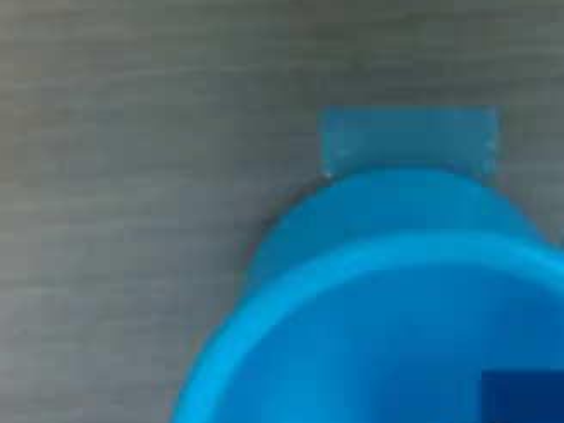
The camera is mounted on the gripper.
Camera-to-point [35, 179] range (cm)? It's 26.4 centimetres away.
For this image, is point [162, 344] less than 50 centimetres away from the camera? (yes/no) Yes
Work out how far point [35, 179] is from point [380, 379]. In cm, please. They're about 10.1 centimetres apart.
What distance is there between point [422, 346] and point [136, 136] (cm)? They're about 9.0 centimetres apart.
From this vantage point, how far off is point [136, 136] (cm)? 26.0 centimetres or so.
So how far away from us is point [422, 346] in this picture (cm)? Somewhere near 27.2 centimetres.
What distance is point [361, 90] from the camera at (cm)? The depth is 25.4 centimetres.
